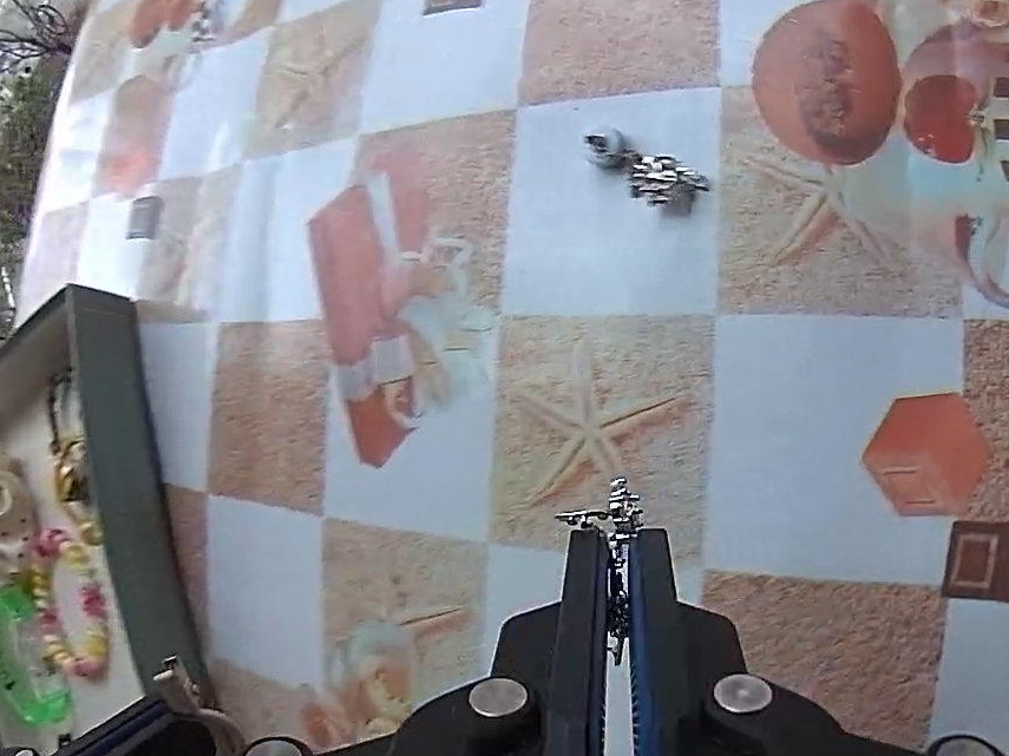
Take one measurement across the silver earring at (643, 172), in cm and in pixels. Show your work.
Actual size ~ 3.6 cm
Opposite edges: (584, 146), (697, 197)
Size in the image = sqrt((697 - 584)**2 + (197 - 146)**2) = 124 px
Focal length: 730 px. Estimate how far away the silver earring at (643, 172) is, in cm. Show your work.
Distance = focal length * actual size / size in the image = 730 * 3.6 / 124 = 21.2 cm
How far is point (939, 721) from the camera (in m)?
0.157
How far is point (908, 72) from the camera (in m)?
0.176
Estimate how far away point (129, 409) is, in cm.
25.4
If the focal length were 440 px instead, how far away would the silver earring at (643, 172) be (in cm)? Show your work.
Distance = focal length * actual size / size in the image = 440 * 3.6 / 124 = 12.8 cm
